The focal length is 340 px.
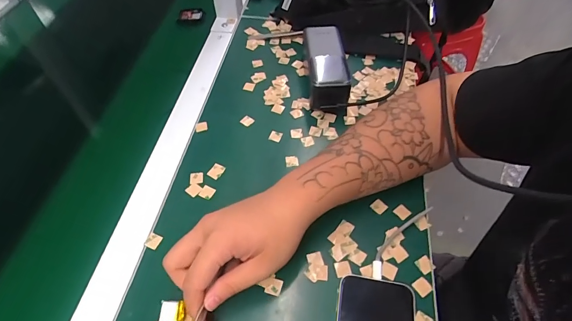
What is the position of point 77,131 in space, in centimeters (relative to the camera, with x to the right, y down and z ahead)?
(-71.4, -9.8, 118.0)

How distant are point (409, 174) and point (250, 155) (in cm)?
19.6

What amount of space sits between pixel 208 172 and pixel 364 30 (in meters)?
0.372

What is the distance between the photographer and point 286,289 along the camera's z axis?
34.1cm

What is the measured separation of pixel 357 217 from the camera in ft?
1.282

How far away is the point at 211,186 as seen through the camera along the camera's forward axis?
1.350 feet

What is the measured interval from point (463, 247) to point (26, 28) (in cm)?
136.5

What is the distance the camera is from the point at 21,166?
108.7 centimetres

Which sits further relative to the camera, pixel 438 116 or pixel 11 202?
pixel 11 202

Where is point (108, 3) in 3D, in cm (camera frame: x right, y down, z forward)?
(-63.4, -56.1, 123.0)

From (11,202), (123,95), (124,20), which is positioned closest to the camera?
(123,95)

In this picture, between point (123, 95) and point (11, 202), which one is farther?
point (11, 202)

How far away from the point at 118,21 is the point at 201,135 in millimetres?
1112

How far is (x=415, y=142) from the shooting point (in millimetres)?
367

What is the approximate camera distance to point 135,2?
1186 millimetres

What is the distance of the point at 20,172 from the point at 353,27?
1100 mm

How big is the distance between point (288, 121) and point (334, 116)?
64 mm

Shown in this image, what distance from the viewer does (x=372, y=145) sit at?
1.186ft

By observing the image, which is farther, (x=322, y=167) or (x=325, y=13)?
(x=325, y=13)

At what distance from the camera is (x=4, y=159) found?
1.068 meters

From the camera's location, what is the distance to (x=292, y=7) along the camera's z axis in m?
0.570

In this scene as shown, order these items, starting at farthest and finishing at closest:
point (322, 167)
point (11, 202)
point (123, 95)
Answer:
1. point (11, 202)
2. point (123, 95)
3. point (322, 167)

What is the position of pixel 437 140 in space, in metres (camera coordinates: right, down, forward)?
(0.163, -0.022, 0.370)
